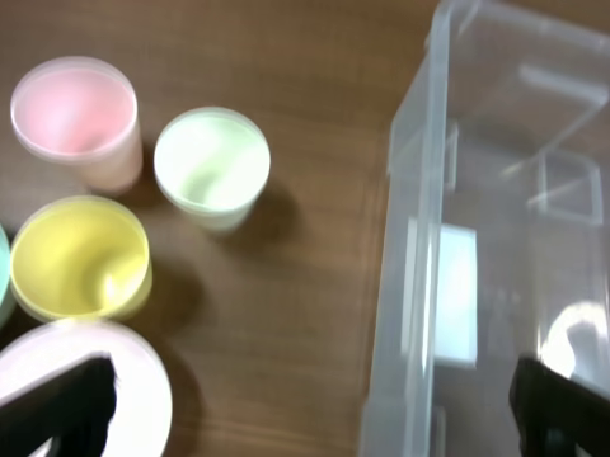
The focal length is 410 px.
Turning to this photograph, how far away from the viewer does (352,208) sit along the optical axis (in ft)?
1.265

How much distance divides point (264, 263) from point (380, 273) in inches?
4.10

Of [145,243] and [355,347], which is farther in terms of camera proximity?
[355,347]

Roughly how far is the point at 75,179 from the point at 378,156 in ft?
0.896

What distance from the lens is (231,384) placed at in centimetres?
32.2

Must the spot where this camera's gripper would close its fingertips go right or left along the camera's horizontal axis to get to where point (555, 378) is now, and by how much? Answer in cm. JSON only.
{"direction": "right", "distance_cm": 4.7}

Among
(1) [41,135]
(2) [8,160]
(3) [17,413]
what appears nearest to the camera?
(3) [17,413]

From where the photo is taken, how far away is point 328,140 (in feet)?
1.323

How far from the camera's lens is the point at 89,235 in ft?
0.982

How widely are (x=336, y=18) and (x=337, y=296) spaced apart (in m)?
0.306

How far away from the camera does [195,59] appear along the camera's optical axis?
406 mm

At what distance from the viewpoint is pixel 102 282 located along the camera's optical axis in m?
0.329

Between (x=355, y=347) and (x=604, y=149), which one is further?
(x=604, y=149)

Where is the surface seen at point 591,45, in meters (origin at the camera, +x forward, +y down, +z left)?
(0.318, -0.146, -0.227)

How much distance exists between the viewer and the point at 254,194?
0.285 m

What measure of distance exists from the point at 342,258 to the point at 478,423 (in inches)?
7.15

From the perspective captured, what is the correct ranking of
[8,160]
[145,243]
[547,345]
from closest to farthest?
[145,243] → [8,160] → [547,345]

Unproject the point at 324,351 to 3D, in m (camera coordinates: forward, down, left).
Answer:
(0.342, 0.102, -0.016)

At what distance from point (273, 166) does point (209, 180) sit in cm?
6.1

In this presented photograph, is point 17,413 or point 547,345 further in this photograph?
point 547,345

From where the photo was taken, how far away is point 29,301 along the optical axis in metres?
0.240

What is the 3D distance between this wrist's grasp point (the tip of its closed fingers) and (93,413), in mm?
47

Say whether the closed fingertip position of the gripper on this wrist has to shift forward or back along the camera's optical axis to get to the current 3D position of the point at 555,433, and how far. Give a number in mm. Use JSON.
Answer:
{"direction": "back", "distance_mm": 17}

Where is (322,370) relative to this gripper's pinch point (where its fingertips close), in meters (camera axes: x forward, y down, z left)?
(0.242, 0.082, -0.013)

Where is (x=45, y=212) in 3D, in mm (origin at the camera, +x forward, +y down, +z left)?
(255, -10, 159)

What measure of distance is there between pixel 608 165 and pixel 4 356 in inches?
22.03

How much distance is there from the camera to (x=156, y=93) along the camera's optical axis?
38.8 centimetres
